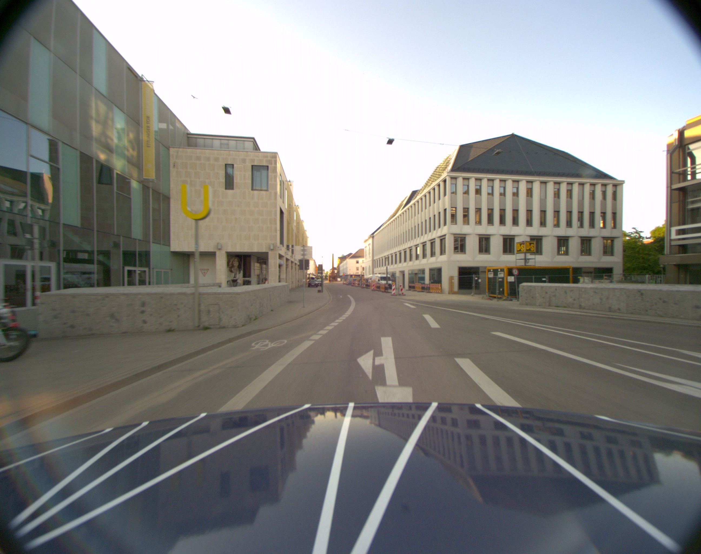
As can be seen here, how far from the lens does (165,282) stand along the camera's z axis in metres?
22.5

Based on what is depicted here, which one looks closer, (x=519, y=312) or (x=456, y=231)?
(x=519, y=312)

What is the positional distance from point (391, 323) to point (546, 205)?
1177 inches

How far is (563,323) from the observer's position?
893cm

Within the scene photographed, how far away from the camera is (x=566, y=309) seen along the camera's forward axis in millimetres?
12594

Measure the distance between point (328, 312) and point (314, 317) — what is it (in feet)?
6.12

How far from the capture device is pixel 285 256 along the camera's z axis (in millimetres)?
29038

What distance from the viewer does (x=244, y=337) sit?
6.76 meters

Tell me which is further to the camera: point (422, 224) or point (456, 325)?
point (422, 224)

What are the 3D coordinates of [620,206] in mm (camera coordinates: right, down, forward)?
(31532, -8601, 28907)

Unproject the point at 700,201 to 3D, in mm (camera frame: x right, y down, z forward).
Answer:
(26434, -5884, 18666)

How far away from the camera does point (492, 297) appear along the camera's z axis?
73.3ft

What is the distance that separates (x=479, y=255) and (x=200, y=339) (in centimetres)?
2767

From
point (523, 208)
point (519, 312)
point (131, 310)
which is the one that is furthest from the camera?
point (523, 208)

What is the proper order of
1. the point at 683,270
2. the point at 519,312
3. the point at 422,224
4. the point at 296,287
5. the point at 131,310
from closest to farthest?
1. the point at 131,310
2. the point at 519,312
3. the point at 683,270
4. the point at 422,224
5. the point at 296,287

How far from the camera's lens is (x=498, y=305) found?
1612cm

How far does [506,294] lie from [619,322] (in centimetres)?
1161

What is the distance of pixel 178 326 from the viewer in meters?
7.17

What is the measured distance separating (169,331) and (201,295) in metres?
1.32

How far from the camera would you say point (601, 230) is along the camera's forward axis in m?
28.8

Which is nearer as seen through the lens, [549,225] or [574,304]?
[574,304]

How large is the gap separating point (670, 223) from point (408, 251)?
25.5m

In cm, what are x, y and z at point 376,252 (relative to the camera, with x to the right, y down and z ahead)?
(627, -687, 6243)
